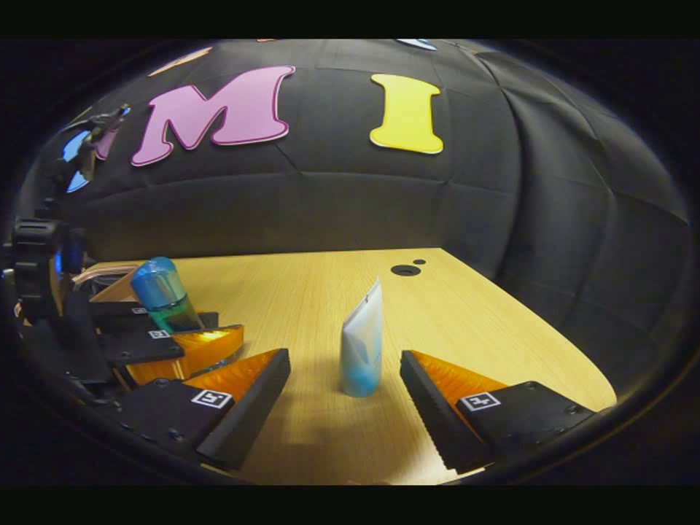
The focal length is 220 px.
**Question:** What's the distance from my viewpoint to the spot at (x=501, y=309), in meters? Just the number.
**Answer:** 0.281

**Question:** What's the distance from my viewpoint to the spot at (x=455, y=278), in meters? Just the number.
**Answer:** 0.395

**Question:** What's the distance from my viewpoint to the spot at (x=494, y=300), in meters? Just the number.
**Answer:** 0.310

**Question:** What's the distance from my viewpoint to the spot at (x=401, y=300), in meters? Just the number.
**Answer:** 0.312

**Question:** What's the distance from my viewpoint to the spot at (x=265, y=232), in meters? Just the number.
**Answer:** 0.483

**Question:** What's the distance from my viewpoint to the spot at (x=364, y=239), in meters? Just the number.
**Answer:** 0.538

